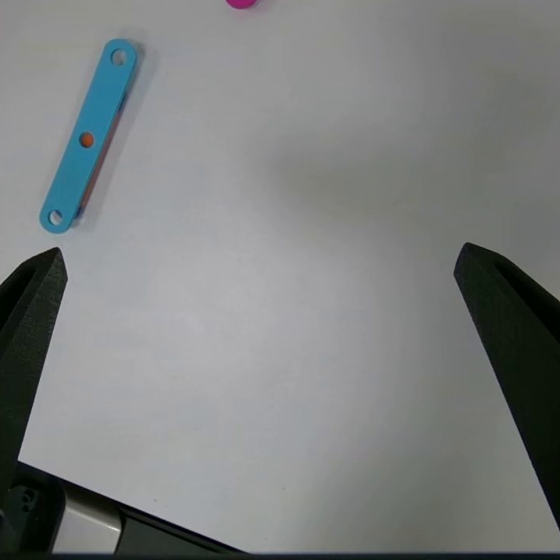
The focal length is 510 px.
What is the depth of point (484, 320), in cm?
11.4
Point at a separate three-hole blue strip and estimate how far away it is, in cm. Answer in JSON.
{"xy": [119, 58], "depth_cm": 29.6}
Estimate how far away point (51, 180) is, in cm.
32.0
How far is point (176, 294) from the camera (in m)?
0.32
